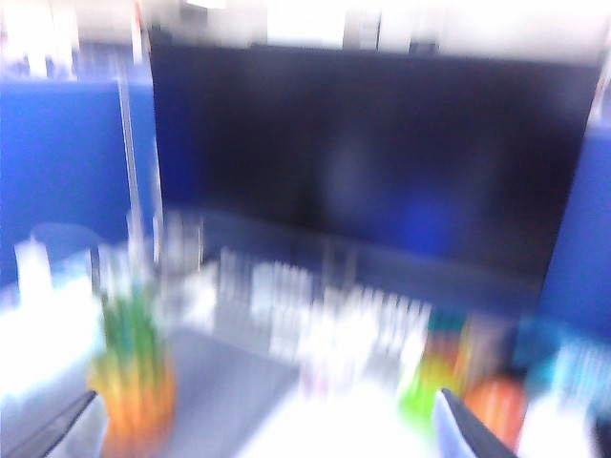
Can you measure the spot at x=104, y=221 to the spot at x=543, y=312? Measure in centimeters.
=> 87.8
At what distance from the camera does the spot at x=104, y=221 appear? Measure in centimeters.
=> 95.2
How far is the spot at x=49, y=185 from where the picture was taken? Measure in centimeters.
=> 81.6
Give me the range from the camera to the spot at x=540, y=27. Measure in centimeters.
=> 57.6
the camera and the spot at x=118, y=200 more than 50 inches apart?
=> No.
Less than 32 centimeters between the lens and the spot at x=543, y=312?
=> No.
